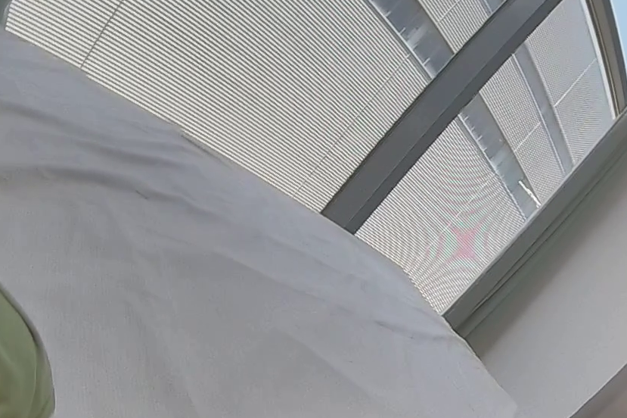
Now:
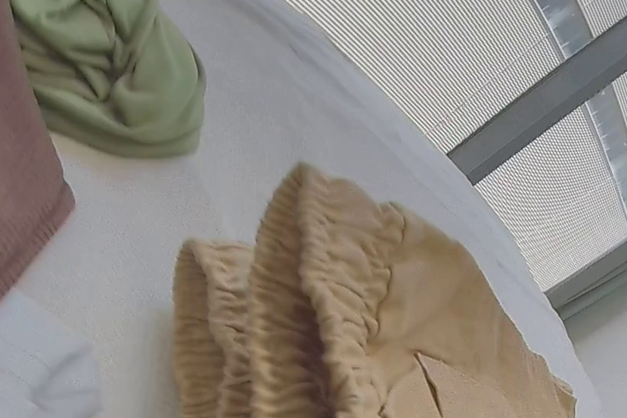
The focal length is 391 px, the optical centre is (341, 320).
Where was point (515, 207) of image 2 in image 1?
[408, 226]
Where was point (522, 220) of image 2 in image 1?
[418, 238]
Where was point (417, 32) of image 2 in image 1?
[279, 89]
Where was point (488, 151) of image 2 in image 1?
[375, 182]
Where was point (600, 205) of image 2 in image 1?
[491, 201]
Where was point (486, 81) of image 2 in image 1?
[355, 118]
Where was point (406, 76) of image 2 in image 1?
[277, 131]
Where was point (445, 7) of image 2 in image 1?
[302, 59]
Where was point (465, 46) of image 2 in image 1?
[328, 91]
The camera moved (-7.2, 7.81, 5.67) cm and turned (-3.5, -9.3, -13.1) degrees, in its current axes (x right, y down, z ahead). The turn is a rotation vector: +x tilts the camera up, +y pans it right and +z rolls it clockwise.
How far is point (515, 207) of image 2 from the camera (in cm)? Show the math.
Match in image 1: (408, 226)
Lens distortion: too large to triangulate
Estimated depth: about 152.1 cm
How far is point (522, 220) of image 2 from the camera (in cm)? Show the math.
Match in image 1: (418, 238)
Lens distortion: too large to triangulate
Estimated depth: about 158.1 cm
